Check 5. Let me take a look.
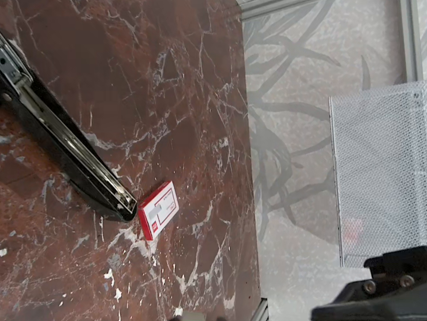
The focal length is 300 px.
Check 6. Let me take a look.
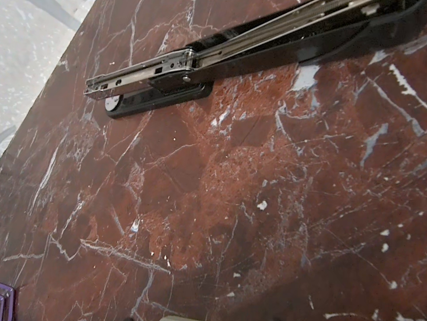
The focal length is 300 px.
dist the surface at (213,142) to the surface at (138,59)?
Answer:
~0.158 m
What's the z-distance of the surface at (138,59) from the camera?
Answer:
0.321 m.
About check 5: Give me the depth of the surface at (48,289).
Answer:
Its depth is about 0.221 m.
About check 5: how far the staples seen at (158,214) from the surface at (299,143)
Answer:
Roughly 0.526 m in a straight line.
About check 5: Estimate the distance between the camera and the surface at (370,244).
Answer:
Maybe 0.639 m.
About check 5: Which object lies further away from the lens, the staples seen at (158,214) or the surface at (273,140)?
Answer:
That would be the surface at (273,140).
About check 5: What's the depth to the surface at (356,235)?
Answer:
The surface at (356,235) sits about 0.640 m away.
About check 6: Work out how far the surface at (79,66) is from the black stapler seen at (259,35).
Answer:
I get 0.333 m.
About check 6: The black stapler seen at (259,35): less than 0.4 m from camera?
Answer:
yes
